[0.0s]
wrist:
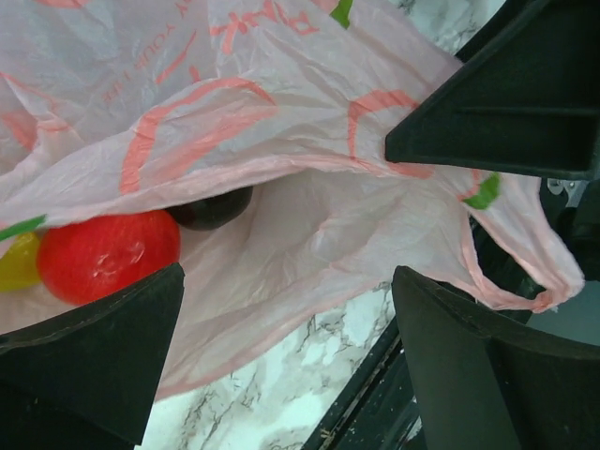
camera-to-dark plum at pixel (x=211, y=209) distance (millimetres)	246
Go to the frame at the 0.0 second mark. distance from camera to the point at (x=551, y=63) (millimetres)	127
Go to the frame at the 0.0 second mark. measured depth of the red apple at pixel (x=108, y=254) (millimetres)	211
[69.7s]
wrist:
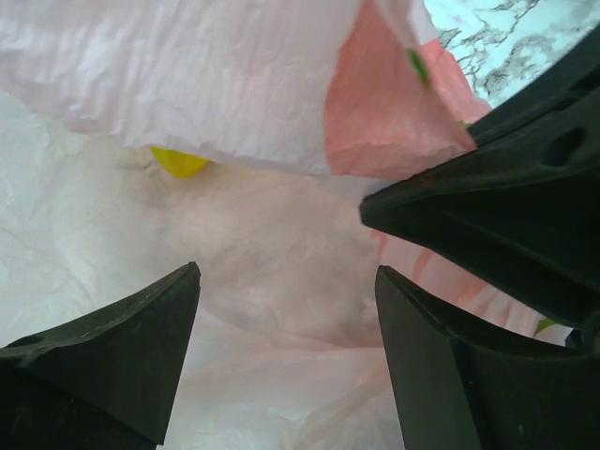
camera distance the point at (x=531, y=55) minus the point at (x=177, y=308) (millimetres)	186
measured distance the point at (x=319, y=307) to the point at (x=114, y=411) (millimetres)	179
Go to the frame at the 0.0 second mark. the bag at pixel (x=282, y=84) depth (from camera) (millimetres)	153
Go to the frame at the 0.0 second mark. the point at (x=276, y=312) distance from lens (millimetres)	210
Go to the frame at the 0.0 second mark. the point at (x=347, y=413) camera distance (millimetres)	344
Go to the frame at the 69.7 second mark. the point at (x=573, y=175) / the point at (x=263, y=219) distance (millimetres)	197
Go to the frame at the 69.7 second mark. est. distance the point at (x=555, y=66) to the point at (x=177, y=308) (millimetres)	131
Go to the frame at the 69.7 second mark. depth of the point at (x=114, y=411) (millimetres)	83
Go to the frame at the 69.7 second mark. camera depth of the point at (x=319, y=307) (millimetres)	253
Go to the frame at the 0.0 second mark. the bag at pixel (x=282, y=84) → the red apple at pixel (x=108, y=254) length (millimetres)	141
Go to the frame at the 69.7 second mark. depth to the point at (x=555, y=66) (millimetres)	93
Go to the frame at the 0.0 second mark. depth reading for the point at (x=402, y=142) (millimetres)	161
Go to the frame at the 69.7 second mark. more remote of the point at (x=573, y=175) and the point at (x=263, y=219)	point at (x=263, y=219)
